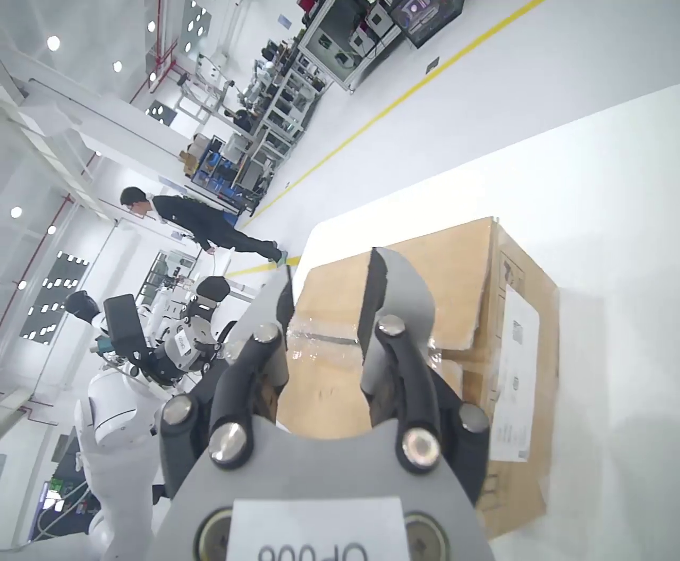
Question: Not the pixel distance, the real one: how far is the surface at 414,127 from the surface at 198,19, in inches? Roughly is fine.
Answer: They're about 241 in apart.

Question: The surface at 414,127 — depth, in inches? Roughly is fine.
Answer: About 71 in.

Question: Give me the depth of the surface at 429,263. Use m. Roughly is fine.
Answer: That's 0.24 m.

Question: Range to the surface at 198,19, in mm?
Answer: It's roughly 4838 mm from the lens.

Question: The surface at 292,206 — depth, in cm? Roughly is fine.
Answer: It's about 343 cm away.

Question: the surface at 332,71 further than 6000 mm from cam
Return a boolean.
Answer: false

